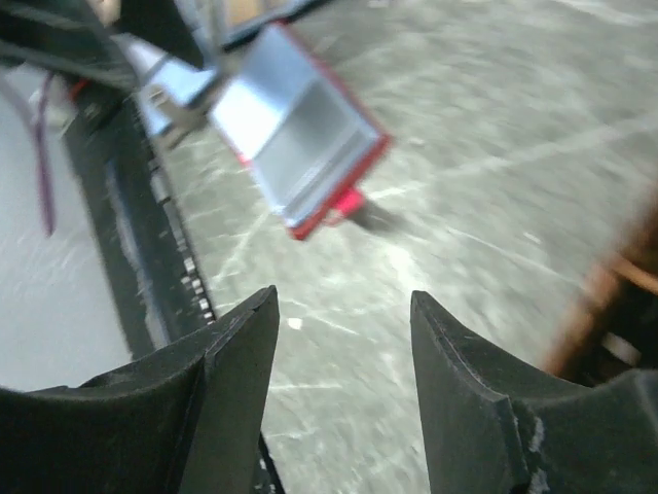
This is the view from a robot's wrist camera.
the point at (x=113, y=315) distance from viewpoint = 0.475 metres
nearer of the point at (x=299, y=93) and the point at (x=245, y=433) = the point at (x=245, y=433)
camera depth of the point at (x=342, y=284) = 0.322 metres
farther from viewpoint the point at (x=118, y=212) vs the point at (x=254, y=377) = the point at (x=118, y=212)
